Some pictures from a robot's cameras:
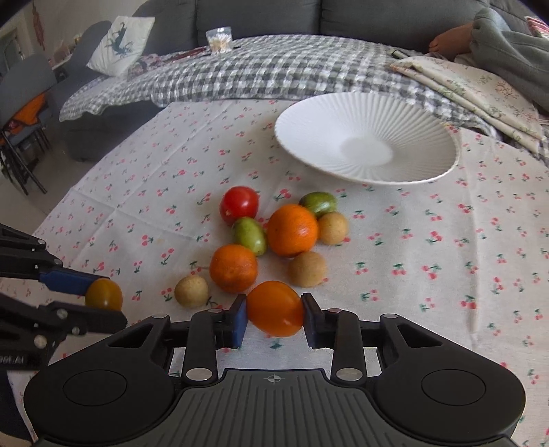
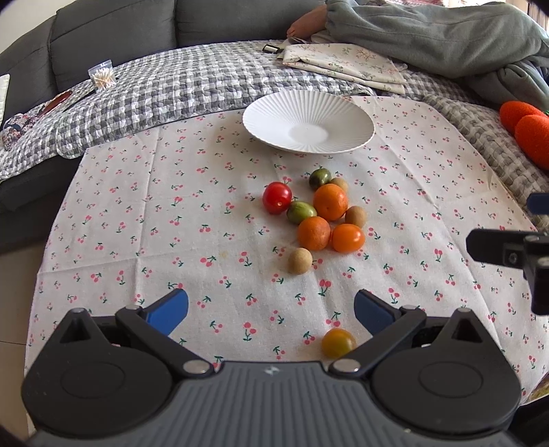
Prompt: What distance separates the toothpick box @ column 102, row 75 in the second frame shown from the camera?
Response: 19.1 in

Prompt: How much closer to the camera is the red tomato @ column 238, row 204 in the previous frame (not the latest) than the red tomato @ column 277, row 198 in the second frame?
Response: 3.0 in

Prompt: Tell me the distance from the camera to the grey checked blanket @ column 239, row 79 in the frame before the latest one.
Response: 17.1 in

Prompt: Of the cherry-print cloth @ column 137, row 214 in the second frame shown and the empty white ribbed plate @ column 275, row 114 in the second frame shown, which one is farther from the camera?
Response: The empty white ribbed plate

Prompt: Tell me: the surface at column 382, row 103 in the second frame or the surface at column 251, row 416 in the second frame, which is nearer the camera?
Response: The surface at column 251, row 416 in the second frame

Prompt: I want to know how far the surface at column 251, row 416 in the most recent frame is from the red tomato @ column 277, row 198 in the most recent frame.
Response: 10.4 in

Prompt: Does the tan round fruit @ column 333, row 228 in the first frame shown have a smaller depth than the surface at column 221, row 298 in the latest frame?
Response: Yes

